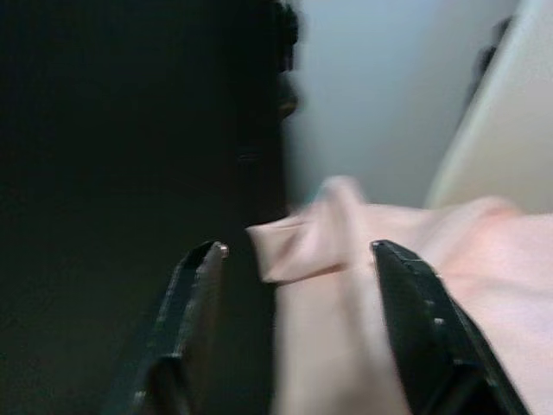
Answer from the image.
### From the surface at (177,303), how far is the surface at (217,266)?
roughly 2.5 centimeters

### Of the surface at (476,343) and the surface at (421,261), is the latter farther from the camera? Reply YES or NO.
YES

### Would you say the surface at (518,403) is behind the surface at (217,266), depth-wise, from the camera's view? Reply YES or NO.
NO

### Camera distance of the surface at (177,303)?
roughly 7.6 centimeters

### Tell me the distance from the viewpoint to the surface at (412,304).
roughly 8.3 centimeters

